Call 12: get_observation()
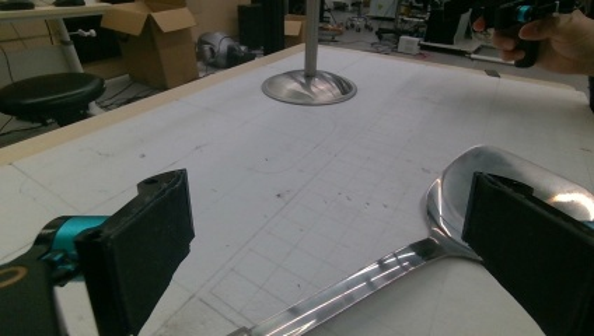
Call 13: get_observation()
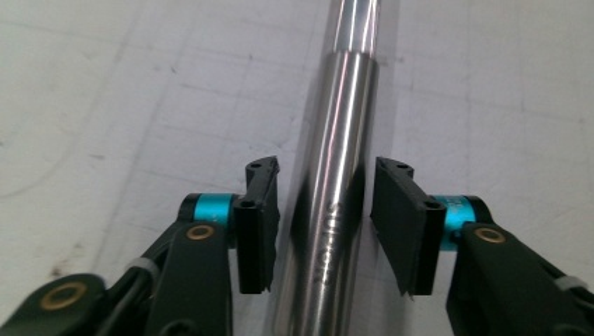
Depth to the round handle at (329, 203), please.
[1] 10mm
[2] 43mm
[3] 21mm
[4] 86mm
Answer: [4]
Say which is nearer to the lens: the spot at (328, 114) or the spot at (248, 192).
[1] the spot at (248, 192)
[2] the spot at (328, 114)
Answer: [1]
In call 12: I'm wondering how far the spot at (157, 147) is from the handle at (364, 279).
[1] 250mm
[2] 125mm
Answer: [1]
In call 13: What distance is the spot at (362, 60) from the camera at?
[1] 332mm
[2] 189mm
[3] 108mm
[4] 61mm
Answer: [3]
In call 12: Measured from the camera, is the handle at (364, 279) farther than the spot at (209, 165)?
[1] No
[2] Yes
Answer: [1]
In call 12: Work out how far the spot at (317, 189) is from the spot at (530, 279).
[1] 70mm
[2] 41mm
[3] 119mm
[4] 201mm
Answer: [4]
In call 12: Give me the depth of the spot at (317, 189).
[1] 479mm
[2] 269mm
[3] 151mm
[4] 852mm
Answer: [2]
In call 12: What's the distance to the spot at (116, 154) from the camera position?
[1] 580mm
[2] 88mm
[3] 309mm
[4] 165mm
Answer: [3]
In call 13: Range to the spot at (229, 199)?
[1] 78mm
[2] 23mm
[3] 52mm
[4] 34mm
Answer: [1]
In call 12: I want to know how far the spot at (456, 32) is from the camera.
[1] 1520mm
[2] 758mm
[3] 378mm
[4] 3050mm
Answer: [4]
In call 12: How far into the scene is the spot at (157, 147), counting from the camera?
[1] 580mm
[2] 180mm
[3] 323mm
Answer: [3]
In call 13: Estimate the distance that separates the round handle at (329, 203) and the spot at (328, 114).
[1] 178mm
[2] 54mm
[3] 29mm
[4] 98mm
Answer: [3]
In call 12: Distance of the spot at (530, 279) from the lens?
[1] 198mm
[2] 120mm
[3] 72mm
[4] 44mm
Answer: [3]
